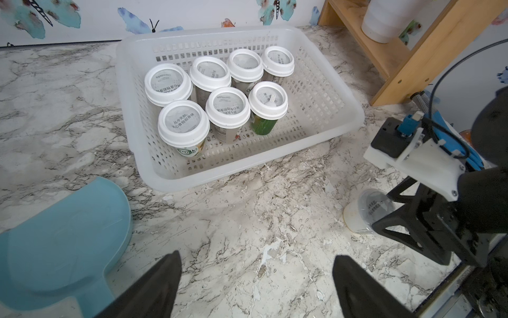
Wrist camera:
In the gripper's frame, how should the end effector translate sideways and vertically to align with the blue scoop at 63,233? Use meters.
0.262 meters to the left, 0.102 meters down.
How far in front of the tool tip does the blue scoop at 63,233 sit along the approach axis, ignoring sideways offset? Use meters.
0.112 meters.
